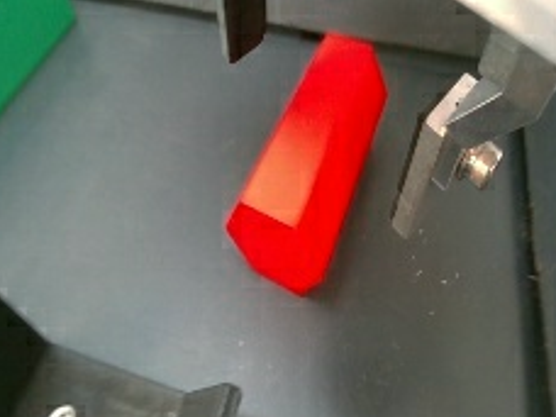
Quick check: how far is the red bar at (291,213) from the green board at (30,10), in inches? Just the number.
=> 9.9
